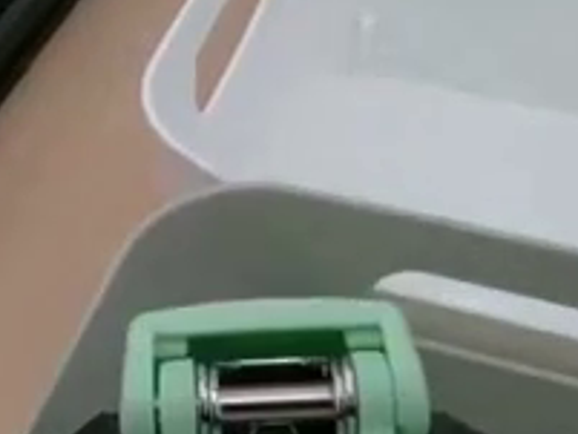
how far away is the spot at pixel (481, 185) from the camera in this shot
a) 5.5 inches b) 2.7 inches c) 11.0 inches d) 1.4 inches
c
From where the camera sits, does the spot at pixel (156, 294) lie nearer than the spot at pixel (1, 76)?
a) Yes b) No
a
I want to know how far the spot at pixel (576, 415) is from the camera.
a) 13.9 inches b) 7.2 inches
b
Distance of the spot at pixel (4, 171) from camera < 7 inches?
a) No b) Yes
a
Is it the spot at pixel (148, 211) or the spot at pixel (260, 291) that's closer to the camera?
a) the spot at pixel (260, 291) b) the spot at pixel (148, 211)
a
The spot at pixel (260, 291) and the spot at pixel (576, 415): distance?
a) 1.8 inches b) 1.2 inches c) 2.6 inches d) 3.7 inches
c
